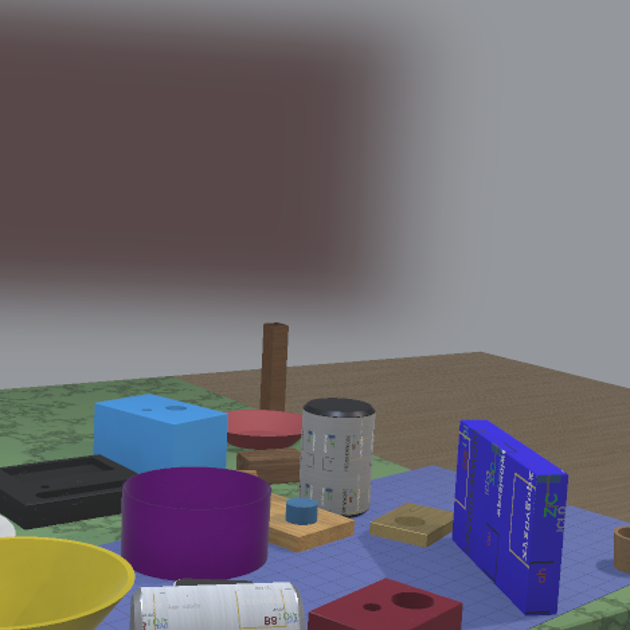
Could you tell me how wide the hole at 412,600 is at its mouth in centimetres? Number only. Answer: 3.3
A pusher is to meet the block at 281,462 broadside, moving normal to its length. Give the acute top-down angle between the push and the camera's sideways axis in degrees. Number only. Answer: 66
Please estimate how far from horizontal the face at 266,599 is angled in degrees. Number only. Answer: 22
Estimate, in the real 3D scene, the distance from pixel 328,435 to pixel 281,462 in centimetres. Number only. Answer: 14.3
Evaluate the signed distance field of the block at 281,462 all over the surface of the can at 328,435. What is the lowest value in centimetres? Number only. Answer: 6.3
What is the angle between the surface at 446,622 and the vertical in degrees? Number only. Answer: 0
